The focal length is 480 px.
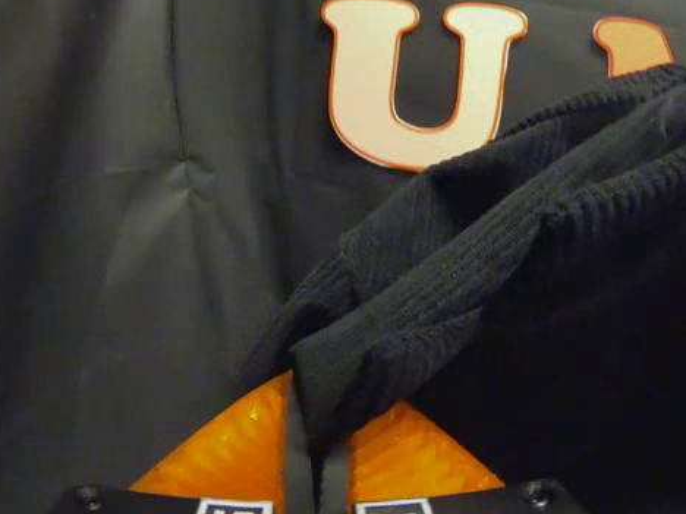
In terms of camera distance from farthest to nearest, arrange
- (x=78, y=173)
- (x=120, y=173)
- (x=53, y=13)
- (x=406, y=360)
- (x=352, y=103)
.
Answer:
1. (x=352, y=103)
2. (x=120, y=173)
3. (x=78, y=173)
4. (x=53, y=13)
5. (x=406, y=360)

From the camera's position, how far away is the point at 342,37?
2.520 ft

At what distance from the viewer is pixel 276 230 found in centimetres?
98.9

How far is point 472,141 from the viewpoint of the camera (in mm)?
769

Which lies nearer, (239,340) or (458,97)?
(458,97)

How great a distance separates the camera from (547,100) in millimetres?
710

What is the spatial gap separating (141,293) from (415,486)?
0.808 m

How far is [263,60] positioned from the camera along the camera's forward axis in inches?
33.38

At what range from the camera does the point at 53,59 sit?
1.672ft

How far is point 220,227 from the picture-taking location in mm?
951

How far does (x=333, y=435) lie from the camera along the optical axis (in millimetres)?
113

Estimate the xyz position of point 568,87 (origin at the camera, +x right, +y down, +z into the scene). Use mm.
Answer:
(396, -311, 693)

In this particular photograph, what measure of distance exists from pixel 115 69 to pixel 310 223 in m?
0.505

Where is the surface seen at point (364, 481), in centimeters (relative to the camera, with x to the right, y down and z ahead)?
(0.5, 5.9, 9.6)

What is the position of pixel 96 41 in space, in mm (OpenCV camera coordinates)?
(-393, -366, 588)

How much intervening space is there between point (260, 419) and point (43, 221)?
0.597m

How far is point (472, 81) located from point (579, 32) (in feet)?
0.743

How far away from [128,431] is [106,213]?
0.485 m

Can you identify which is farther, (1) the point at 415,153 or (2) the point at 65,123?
(1) the point at 415,153

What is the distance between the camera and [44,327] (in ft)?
1.921

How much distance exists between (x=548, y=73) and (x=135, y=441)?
3.585 ft

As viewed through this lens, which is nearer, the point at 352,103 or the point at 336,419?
the point at 336,419

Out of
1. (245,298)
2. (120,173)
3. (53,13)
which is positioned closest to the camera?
(53,13)
